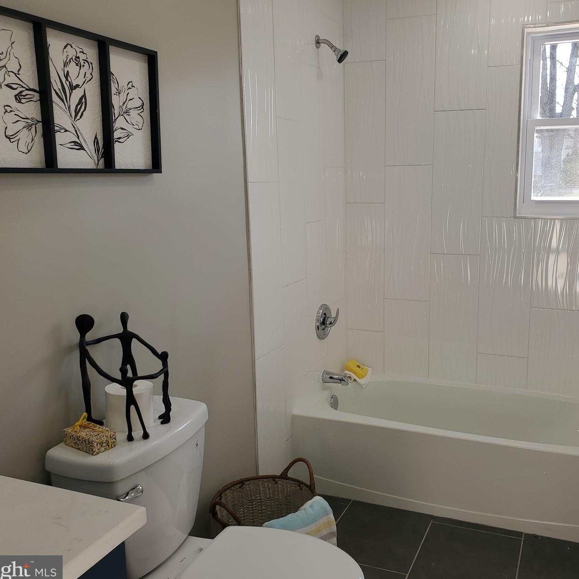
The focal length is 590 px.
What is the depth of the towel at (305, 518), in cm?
200.4
